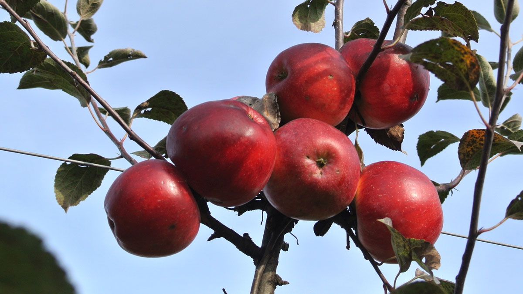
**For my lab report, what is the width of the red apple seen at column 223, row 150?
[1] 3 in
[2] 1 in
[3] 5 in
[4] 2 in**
1

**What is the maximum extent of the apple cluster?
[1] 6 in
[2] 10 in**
2

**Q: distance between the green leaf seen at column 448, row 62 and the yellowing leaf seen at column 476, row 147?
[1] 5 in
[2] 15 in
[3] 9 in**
1

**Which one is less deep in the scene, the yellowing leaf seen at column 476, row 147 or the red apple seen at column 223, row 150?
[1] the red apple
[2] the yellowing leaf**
1

